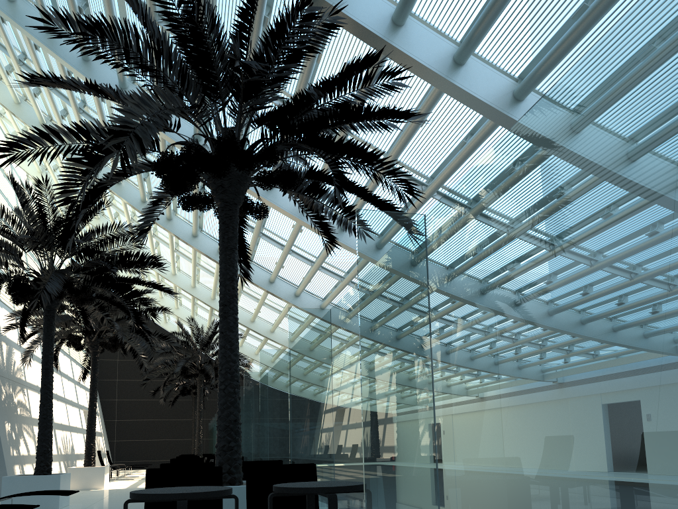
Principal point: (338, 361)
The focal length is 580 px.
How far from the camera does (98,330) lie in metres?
16.8

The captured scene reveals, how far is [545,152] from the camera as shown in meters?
2.69

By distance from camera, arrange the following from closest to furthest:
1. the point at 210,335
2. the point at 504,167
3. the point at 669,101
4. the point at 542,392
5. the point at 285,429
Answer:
the point at 669,101
the point at 542,392
the point at 504,167
the point at 285,429
the point at 210,335

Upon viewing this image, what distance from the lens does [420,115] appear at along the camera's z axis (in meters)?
6.18

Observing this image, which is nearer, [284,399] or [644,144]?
[644,144]

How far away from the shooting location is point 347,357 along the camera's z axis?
605cm

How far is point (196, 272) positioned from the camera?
22.7 m

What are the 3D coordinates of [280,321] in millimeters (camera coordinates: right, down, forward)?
(-2339, -1632, 23043)

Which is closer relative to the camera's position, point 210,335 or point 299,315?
point 299,315

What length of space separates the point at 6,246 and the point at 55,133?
5.31 m

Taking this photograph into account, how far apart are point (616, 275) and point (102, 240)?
12.1 metres

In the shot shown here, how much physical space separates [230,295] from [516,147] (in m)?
4.70

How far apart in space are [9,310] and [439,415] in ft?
60.6

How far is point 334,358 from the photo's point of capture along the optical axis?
661cm

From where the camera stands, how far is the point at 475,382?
3.32 m

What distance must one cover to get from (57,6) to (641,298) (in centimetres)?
1435

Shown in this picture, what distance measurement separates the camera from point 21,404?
1739cm

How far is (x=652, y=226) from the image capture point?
6.77ft

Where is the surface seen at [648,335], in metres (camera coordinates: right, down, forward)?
(1.11, -0.09, 2.07)

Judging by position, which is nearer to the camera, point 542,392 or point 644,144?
point 644,144

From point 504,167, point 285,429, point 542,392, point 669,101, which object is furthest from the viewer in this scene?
point 285,429

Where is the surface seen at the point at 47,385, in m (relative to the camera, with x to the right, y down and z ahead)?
(-5.89, 0.47, 11.67)

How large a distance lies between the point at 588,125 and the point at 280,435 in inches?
294
